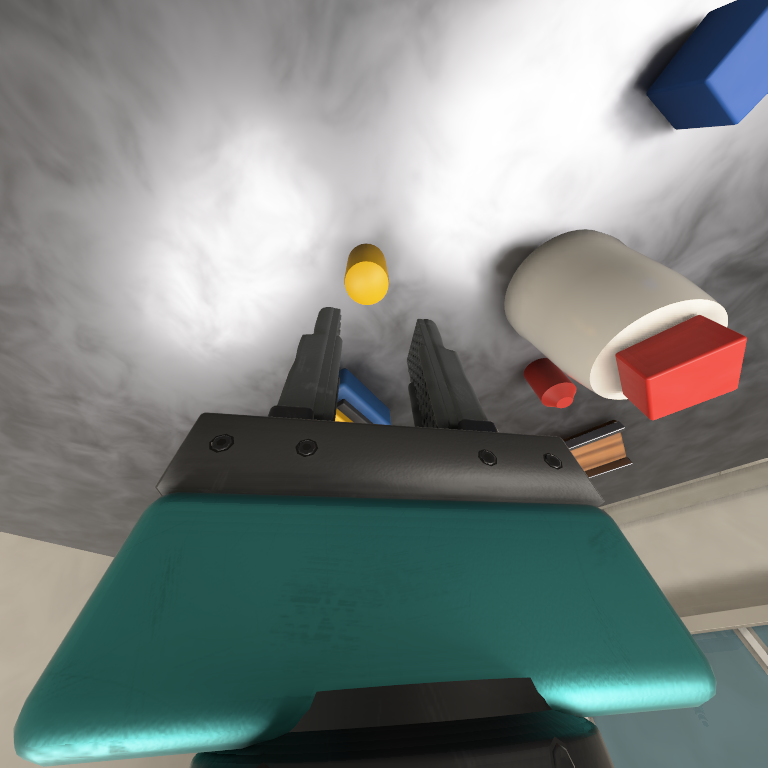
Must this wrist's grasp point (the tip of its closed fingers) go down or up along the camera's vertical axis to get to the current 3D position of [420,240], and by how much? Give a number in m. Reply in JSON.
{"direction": "up", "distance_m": 0.109}

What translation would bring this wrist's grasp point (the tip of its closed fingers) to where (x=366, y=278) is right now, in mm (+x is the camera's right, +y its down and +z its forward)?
(-10, -59, 69)

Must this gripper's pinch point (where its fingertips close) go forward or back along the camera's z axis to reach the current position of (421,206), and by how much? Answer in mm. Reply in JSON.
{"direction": "forward", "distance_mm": 89}

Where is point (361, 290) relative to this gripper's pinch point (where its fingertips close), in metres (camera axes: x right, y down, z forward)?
(-0.014, -0.051, 0.075)

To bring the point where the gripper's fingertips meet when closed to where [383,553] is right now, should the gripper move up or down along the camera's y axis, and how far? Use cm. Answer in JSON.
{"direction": "down", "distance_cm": 5.5}

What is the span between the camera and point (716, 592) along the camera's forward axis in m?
2.030

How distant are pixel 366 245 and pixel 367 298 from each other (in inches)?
2.31

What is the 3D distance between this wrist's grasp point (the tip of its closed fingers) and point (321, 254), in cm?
15.8

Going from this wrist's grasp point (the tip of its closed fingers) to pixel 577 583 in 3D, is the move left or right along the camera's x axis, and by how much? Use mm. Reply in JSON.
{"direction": "right", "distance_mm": 38}

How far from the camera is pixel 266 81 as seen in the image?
189 millimetres

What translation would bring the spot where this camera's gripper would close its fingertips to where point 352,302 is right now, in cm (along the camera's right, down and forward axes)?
(-3.0, -6.1, 14.3)

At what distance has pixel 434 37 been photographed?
18.0cm

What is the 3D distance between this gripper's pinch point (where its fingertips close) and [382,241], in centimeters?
15.1

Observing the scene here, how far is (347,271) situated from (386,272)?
0.105ft

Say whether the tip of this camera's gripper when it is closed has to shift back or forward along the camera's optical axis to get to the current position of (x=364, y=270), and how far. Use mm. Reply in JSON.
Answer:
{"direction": "forward", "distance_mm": 66}

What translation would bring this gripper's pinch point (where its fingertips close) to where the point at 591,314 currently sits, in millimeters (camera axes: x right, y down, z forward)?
(157, -25, 49)

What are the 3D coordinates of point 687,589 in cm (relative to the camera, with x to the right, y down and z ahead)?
(235.6, 159.5, 211.5)

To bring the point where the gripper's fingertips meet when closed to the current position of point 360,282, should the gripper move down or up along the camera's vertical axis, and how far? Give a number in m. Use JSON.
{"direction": "up", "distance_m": 0.056}

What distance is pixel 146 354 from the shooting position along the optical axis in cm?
32.3

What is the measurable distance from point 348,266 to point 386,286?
3.5cm
